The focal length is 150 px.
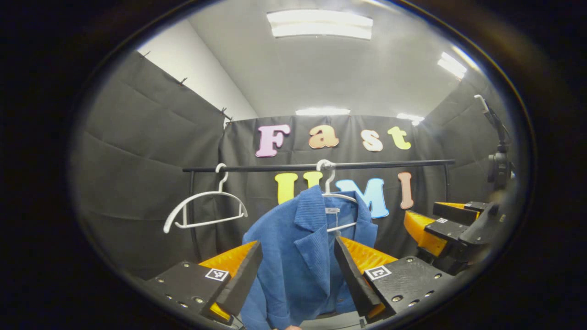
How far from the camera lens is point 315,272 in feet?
0.719

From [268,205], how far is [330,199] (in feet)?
2.243

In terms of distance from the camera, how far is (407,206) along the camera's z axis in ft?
2.368

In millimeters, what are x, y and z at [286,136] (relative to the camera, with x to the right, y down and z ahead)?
(-57, -285, 1201)

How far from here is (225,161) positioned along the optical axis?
1126mm

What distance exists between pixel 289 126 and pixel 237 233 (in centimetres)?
105.8

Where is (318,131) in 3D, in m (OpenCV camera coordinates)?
(0.207, -0.337, 1.178)

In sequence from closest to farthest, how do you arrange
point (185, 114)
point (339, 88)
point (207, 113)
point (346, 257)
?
point (346, 257) < point (185, 114) < point (207, 113) < point (339, 88)

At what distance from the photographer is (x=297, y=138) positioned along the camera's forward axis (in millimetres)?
1182

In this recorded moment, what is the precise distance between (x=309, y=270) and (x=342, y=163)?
0.298 metres

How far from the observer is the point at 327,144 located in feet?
3.643

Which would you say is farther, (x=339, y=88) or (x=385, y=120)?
(x=339, y=88)

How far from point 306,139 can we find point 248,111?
185.0 centimetres

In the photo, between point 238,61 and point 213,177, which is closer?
point 213,177

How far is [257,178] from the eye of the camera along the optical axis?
1074 mm

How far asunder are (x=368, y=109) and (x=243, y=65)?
2468 mm

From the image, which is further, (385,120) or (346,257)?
(385,120)

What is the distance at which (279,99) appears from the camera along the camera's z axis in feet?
8.373

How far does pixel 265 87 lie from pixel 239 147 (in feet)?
5.585

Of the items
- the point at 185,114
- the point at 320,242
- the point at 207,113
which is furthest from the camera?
the point at 207,113

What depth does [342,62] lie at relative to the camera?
4.863ft

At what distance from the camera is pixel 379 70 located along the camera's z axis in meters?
1.431

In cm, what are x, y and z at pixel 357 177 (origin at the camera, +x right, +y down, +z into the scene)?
(43.4, 8.3, 92.3)
